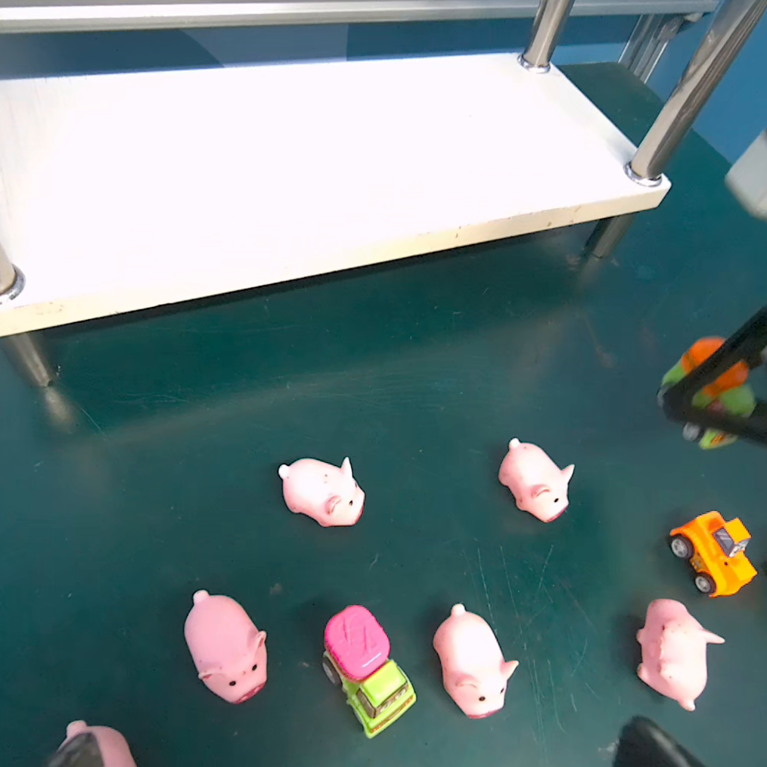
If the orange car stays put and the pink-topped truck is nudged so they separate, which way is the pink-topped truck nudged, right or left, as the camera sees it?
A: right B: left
B
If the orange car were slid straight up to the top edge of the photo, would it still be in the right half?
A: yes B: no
A
